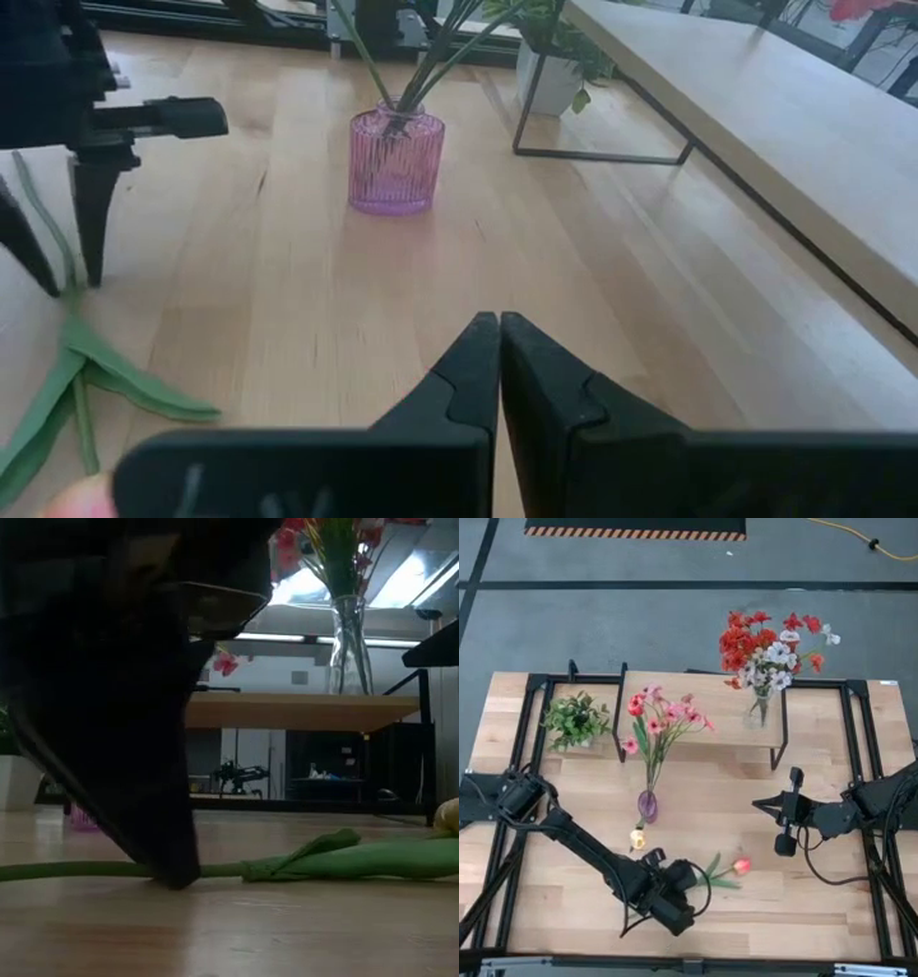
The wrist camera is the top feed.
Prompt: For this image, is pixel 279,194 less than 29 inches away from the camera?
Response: yes

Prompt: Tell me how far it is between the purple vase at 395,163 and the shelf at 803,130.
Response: approximately 8.9 inches

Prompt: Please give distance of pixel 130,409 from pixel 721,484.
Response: approximately 10.0 inches

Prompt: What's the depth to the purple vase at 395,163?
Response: approximately 11.8 inches

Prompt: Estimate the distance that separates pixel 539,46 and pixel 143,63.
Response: approximately 15.8 inches

